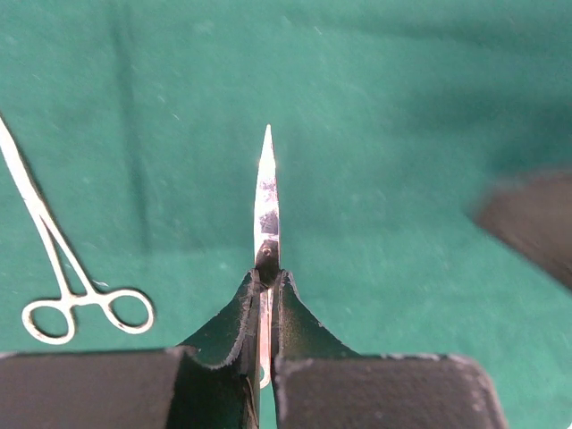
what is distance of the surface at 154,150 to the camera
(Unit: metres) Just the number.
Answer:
0.149
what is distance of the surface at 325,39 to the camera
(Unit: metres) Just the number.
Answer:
0.136
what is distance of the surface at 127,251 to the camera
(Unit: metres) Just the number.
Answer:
0.169
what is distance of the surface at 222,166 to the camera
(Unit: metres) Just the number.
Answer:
0.155
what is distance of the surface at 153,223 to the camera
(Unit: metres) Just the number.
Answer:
0.164
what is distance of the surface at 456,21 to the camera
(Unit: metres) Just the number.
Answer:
0.137
